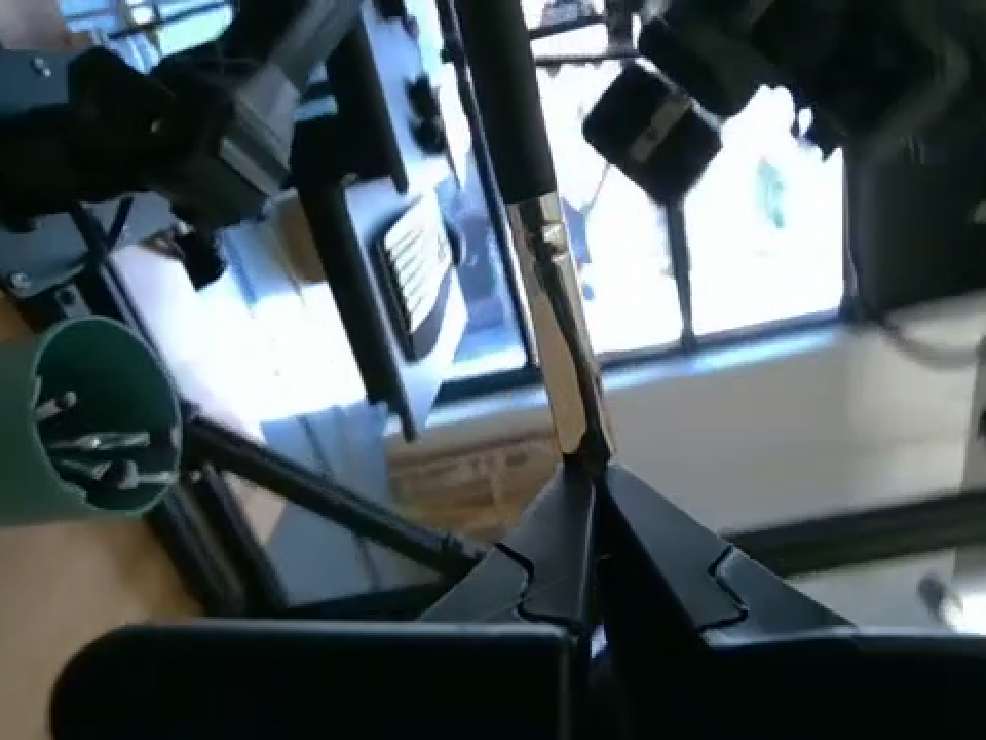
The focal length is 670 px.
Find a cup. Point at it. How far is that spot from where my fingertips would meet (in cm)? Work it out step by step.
Where the fingertips would meet: at (587, 493), depth ≈ 11.0 cm
Cup: at (68, 420), depth ≈ 29.0 cm
Ahead = object depth - fingertip depth = 29.0 - 11.0 = 18.0 cm
Right of the fingertips ≈ -21.1 cm
Down from the fingertips ≈ 0.0 cm
Distance = √(ahead² + right² + down²) = √(18.0² + (-21.1)² + 0.0²) = 27.7 cm
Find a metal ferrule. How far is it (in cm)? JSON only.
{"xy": [578, 420], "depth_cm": 10.4}
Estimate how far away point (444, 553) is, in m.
0.468
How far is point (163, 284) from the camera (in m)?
0.517
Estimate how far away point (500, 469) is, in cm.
350.0
